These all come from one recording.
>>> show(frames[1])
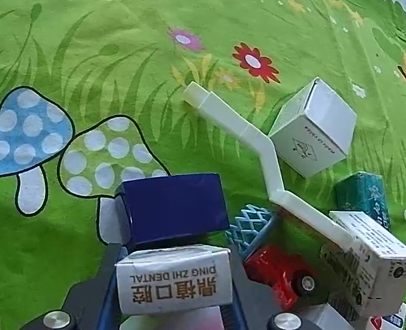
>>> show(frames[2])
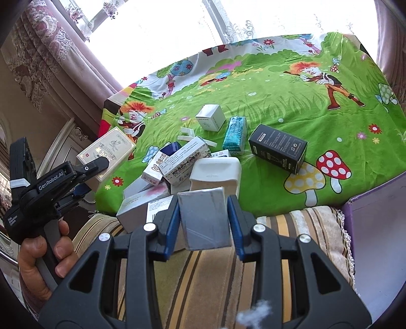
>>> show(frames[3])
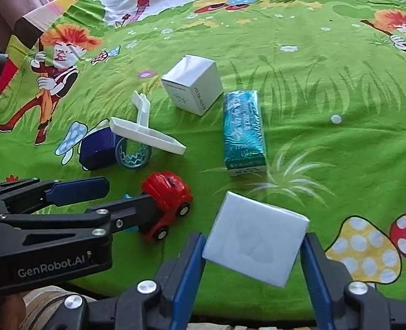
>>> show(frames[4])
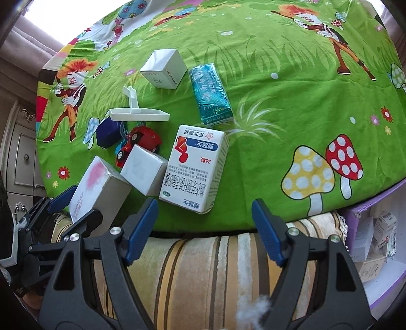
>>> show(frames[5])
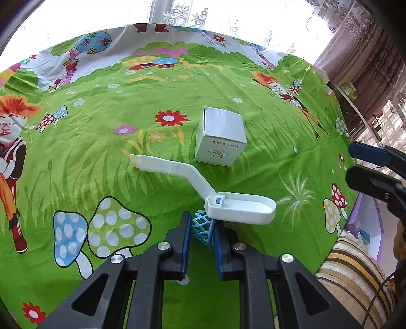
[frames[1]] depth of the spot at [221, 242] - 17.1 centimetres
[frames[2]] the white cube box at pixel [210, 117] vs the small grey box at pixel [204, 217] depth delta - 19.0 centimetres
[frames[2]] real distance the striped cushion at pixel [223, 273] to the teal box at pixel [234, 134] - 20.7 centimetres
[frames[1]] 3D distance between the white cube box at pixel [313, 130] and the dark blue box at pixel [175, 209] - 9.6 centimetres
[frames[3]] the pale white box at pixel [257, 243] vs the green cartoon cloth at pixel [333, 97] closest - The pale white box
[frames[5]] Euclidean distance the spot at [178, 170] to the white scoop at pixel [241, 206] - 5.8 centimetres
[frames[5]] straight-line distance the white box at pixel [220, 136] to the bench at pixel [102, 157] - 11.7 centimetres
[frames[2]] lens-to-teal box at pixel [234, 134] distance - 25.8 centimetres
